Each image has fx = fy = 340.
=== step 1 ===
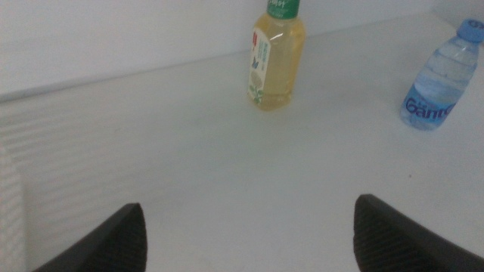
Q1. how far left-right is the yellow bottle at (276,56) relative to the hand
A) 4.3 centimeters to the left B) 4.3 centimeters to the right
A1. B

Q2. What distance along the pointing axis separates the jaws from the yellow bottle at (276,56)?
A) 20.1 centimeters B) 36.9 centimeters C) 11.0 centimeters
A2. B

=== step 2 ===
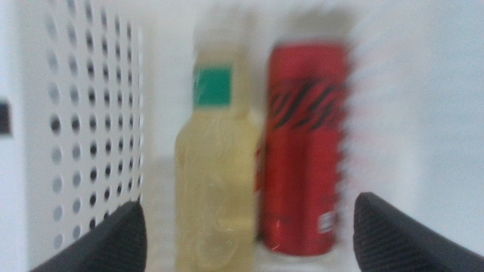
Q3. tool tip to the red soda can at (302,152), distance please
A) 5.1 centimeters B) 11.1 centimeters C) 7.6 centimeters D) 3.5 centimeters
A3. B

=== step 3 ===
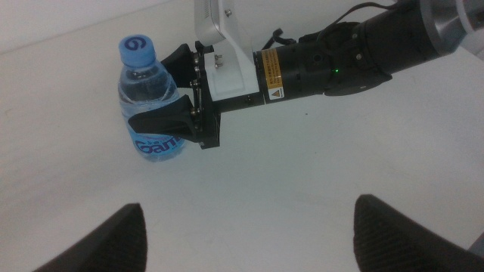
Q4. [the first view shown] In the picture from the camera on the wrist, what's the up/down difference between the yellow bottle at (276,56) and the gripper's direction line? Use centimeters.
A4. 0.8 centimeters up

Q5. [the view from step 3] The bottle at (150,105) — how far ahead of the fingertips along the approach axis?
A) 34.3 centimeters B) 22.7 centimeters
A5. B

